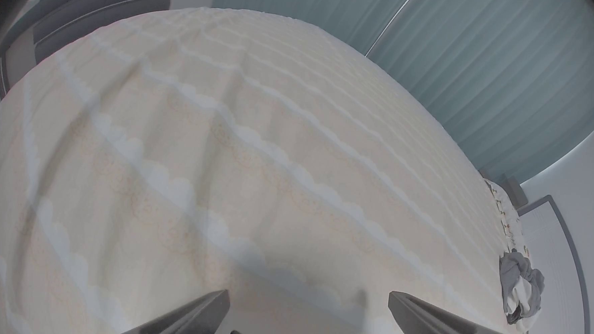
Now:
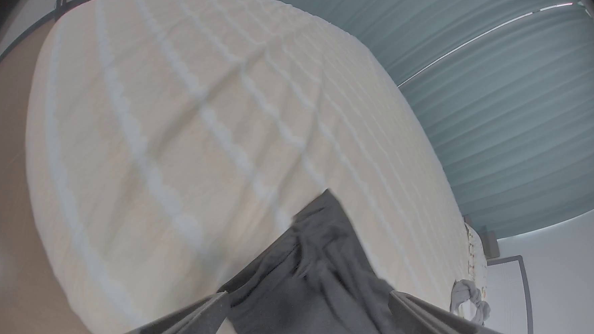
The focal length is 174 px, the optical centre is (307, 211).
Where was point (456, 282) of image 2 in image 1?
[501, 259]
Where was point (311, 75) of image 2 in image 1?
[222, 64]
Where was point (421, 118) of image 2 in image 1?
[402, 80]
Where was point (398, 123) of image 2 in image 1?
[379, 90]
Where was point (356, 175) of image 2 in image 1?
[332, 198]
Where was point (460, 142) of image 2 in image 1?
[451, 92]
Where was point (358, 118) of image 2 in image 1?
[317, 98]
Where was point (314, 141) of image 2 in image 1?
[223, 170]
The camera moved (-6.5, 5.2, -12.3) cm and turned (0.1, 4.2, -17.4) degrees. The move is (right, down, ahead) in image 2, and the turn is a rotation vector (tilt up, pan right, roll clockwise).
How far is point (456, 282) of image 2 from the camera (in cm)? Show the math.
Same point in image 1: (501, 259)
Lens distortion: too large to triangulate
Estimated depth ≈ 53.9 cm
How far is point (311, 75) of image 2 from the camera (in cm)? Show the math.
Same point in image 1: (222, 64)
Lens distortion: too large to triangulate
Estimated depth ≈ 28.2 cm
